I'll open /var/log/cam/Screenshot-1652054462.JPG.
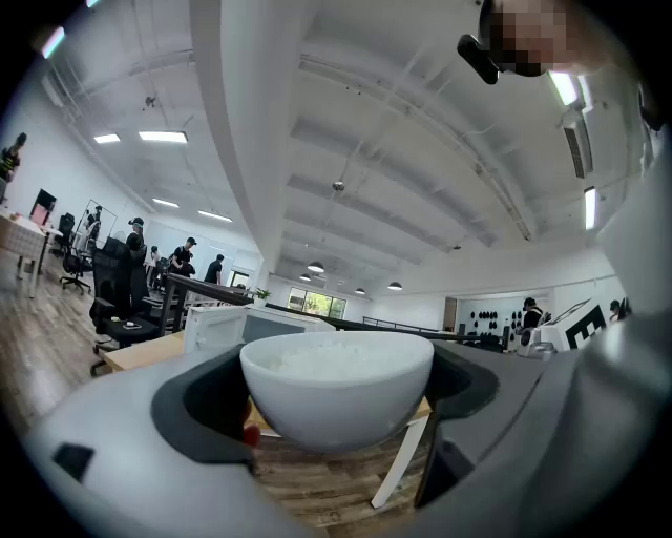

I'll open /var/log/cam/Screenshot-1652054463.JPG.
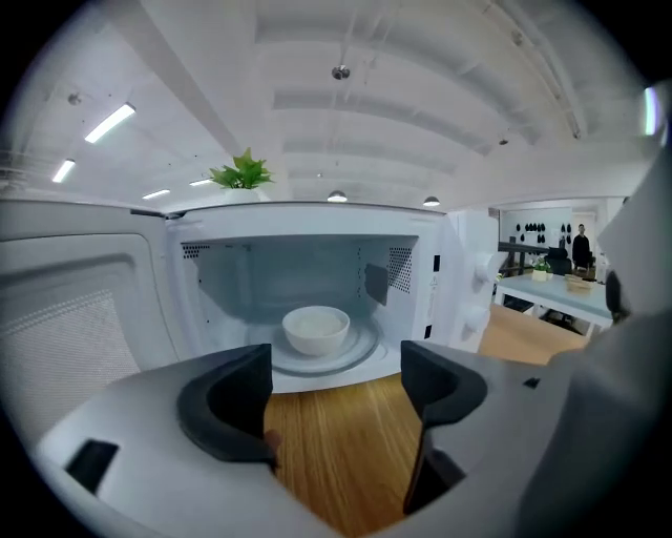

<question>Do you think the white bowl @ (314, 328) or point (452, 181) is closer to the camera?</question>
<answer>The white bowl @ (314, 328).</answer>
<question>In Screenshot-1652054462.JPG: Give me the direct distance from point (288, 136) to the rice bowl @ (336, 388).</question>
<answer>10.3 ft.</answer>
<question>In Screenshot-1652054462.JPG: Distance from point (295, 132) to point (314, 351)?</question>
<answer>10.3 ft.</answer>
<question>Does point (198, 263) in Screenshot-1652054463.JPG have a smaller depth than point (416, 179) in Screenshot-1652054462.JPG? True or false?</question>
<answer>True.</answer>
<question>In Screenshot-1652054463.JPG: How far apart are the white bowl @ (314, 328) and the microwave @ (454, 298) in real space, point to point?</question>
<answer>0.7 ft.</answer>
